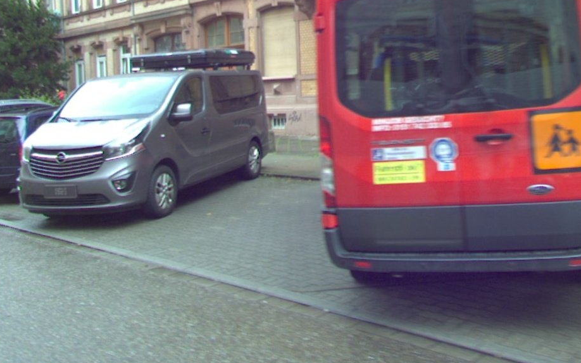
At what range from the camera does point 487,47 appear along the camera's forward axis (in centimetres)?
382

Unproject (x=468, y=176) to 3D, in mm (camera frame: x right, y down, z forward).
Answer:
(1104, -28, 3886)

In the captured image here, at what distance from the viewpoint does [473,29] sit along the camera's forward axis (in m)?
3.87

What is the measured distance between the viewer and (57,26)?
26833 mm

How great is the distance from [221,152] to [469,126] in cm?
644

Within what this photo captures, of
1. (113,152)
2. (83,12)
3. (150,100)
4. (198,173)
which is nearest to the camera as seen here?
(113,152)

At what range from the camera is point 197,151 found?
9287 millimetres

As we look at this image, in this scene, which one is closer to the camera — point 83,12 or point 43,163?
point 43,163

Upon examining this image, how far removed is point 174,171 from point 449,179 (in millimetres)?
5482

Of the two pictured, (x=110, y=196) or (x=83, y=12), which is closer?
(x=110, y=196)

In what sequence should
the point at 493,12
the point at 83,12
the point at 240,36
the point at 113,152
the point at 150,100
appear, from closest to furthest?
the point at 493,12, the point at 113,152, the point at 150,100, the point at 240,36, the point at 83,12

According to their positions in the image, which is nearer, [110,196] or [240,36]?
[110,196]

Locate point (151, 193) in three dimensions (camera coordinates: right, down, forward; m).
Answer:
(-1.76, 0.14, 8.23)

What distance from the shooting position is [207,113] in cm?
960

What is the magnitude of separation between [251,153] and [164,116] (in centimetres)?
308

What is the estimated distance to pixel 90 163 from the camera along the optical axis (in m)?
8.02

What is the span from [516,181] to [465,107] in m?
0.54

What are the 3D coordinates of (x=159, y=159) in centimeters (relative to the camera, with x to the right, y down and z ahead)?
(-168, -29, 829)

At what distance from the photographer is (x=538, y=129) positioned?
380 centimetres

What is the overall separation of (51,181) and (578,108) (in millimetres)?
6310

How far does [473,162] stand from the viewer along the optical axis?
389 cm

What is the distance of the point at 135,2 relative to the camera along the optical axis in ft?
79.5

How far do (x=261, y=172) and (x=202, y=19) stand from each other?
452 inches
